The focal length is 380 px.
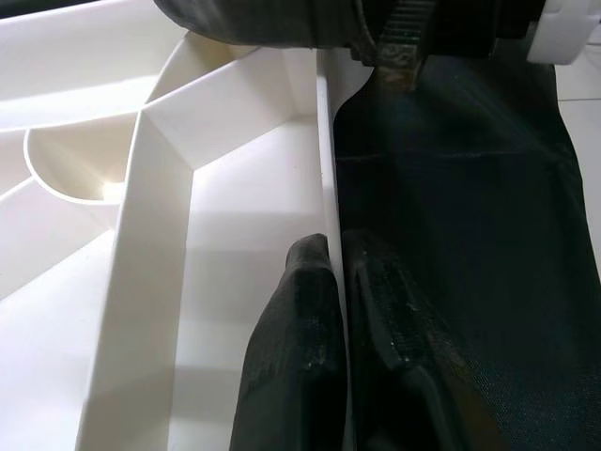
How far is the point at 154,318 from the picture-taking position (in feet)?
0.385

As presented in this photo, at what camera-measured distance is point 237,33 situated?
0.084 m

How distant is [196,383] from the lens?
0.118 metres

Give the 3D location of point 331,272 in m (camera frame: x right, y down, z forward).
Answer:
(0.005, 0.009, 0.073)

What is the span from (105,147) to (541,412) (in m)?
0.161

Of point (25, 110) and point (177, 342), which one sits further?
point (25, 110)

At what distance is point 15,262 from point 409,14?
154 mm

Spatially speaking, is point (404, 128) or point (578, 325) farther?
point (404, 128)

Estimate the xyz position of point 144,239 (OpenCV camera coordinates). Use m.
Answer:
(-0.051, 0.004, 0.120)

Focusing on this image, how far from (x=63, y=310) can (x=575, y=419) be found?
0.548 feet

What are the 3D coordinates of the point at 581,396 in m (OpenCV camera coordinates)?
(0.074, 0.045, 0.103)

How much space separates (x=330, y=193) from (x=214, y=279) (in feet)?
0.206

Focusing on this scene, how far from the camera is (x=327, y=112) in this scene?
104 mm

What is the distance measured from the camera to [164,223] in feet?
0.440

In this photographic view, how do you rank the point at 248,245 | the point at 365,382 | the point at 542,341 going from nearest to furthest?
the point at 365,382 → the point at 542,341 → the point at 248,245

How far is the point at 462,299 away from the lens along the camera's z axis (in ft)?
0.394

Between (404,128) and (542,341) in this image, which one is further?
(404,128)

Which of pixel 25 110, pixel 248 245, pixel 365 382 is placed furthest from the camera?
pixel 25 110

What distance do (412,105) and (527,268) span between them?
7.8 centimetres

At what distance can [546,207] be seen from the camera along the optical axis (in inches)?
5.05

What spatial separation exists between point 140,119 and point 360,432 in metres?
0.116

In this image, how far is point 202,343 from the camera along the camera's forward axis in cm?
12.4

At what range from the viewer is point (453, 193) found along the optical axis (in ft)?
0.452
